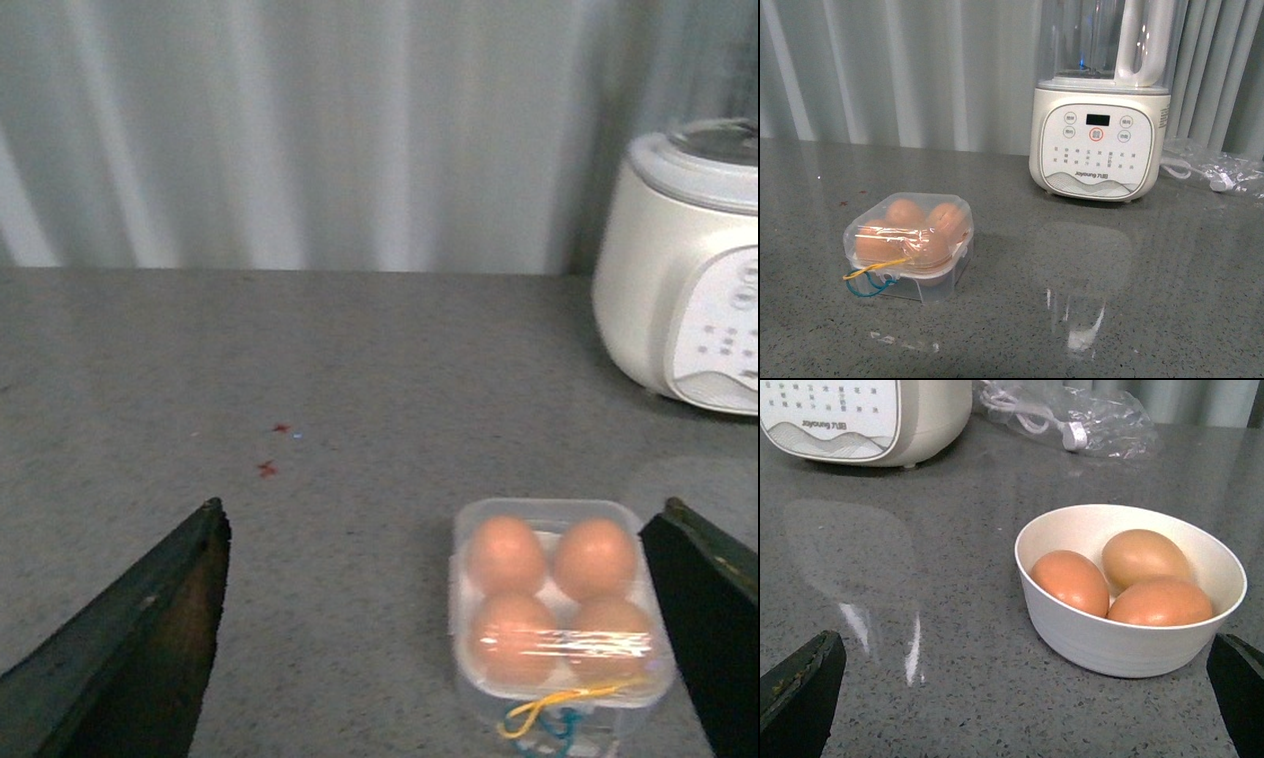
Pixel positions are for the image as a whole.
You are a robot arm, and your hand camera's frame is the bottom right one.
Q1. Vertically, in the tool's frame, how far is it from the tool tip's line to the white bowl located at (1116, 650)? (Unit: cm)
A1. down: 7.6 cm

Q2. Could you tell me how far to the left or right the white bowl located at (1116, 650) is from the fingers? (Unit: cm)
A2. right: 5.4 cm

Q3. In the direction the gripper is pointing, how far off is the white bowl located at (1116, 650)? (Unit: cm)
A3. 8.0 cm

